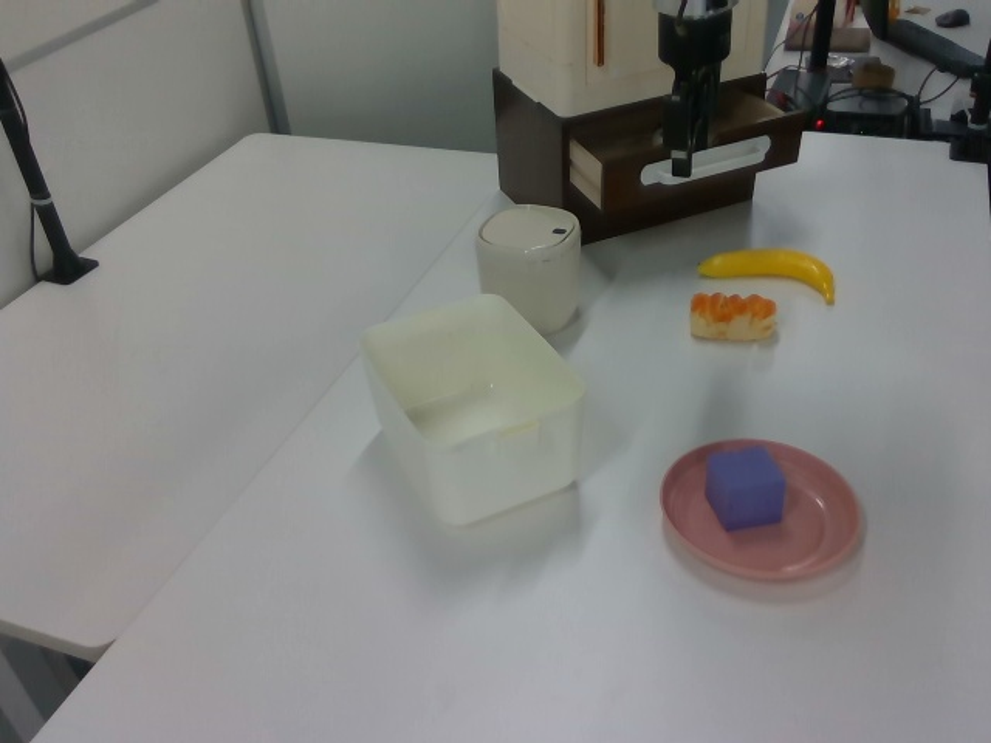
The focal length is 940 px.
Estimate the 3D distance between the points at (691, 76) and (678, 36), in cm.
4.4
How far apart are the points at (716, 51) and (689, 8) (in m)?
0.058
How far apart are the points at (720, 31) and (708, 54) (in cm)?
2.5
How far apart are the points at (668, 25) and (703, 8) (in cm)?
4.5
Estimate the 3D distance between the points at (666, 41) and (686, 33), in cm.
2.1
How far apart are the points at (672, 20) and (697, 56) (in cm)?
4.6
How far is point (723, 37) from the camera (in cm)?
97.0
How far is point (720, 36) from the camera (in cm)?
96.6
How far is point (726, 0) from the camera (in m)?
0.938
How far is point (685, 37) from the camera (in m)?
0.964
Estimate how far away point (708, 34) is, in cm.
95.8
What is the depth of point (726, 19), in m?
0.967
